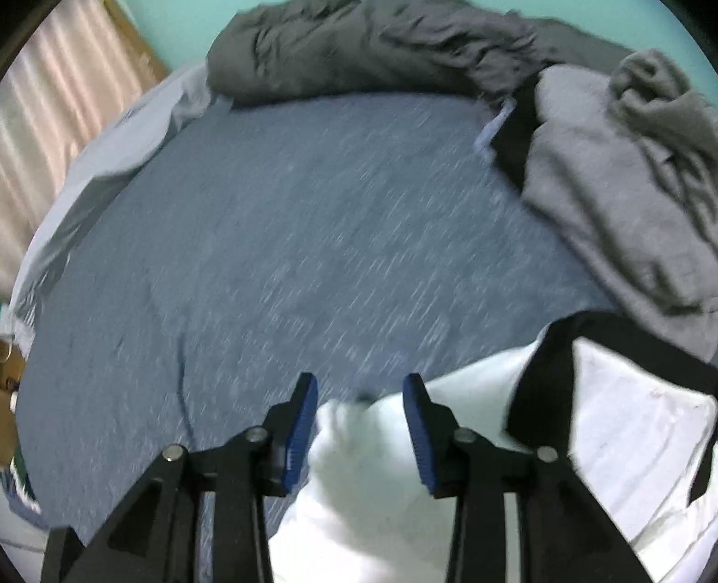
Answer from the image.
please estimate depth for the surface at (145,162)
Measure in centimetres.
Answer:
54.8 cm
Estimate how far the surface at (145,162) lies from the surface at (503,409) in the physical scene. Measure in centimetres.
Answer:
89.1 cm
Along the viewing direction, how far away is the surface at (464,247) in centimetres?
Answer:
21.0 cm
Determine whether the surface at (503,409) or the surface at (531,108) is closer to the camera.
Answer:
the surface at (503,409)
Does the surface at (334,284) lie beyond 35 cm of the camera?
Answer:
no
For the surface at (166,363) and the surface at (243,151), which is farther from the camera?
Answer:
the surface at (243,151)
